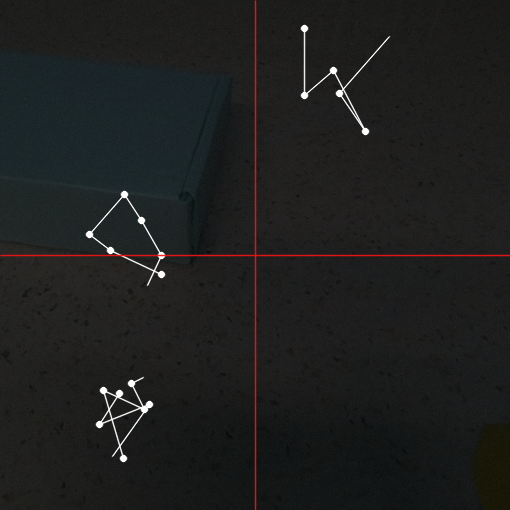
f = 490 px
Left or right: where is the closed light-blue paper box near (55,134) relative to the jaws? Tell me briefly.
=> Left, as far as I can tell.
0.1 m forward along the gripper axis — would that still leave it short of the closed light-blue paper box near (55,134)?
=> Yes.
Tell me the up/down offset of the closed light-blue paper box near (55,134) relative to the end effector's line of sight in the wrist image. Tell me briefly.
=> 0.028 m up.
